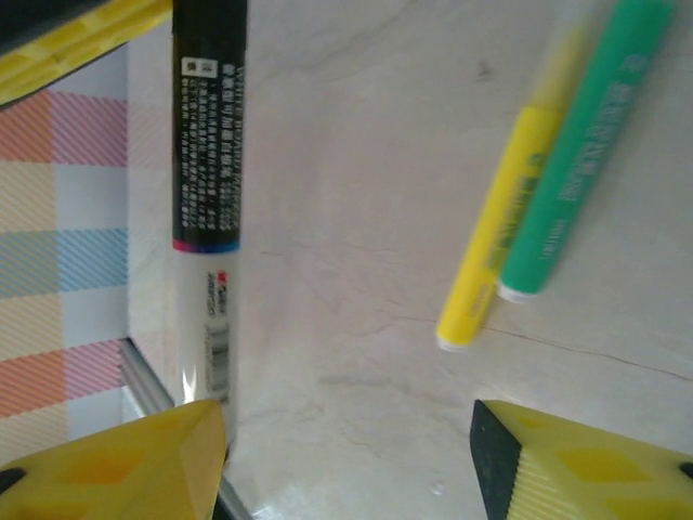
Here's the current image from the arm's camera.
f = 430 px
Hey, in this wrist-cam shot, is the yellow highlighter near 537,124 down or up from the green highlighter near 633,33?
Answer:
Down.
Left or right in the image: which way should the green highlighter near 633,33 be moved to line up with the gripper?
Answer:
Left.
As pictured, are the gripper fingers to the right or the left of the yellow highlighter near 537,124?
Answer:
Left.
